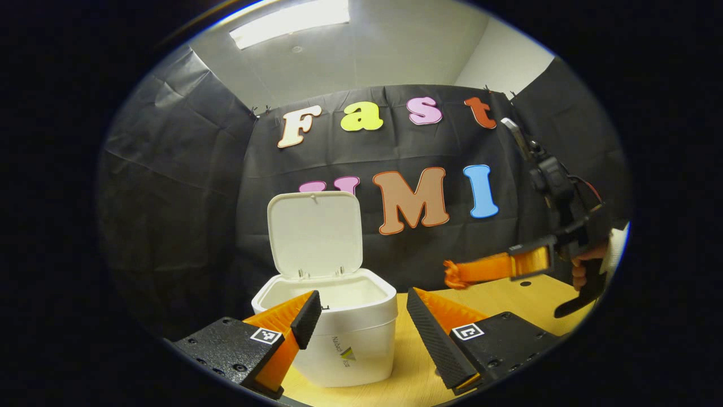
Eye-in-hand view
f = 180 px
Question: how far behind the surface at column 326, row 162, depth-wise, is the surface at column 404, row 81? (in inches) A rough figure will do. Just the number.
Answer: 32

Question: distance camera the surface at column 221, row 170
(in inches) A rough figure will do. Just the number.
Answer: 27

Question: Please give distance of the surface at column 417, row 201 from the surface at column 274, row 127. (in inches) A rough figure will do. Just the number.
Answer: 37

